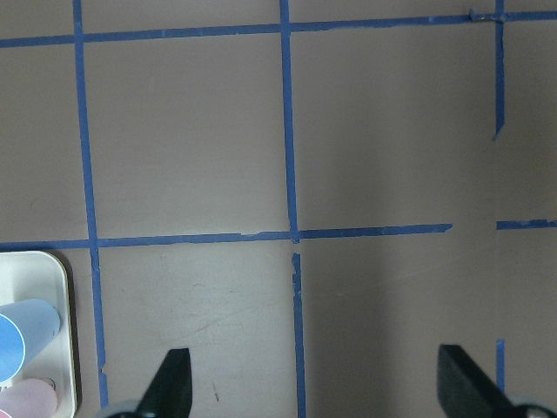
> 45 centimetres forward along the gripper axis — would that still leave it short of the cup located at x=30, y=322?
nope
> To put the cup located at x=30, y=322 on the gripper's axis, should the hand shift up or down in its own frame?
down
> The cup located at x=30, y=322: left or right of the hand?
left
